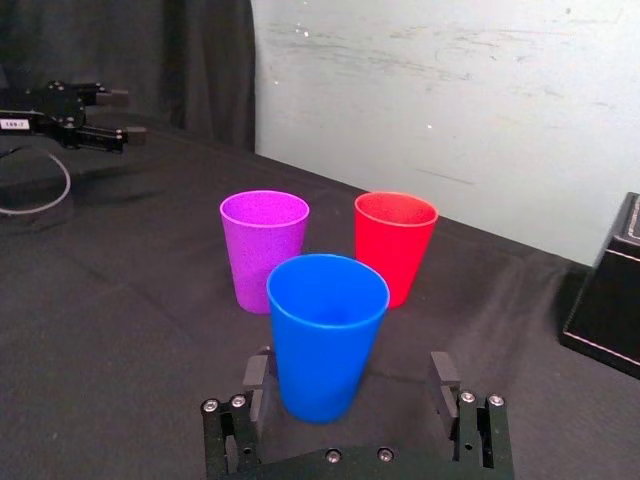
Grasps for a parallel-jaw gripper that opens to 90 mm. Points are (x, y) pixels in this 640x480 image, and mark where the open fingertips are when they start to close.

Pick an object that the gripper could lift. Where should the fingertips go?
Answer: [[247, 321], [400, 338]]

